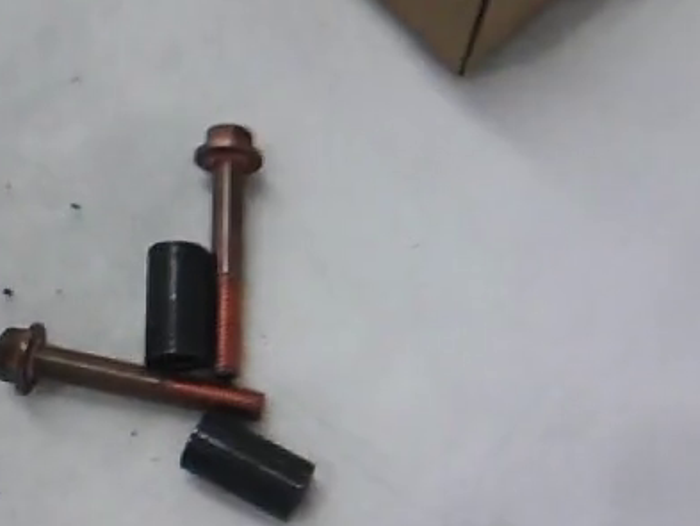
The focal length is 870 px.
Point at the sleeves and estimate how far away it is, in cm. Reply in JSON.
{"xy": [250, 464], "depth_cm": 24.2}
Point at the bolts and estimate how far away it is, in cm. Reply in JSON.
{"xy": [227, 254], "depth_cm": 26.1}
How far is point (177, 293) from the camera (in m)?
0.252
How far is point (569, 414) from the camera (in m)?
0.265
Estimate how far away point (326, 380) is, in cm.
26.4
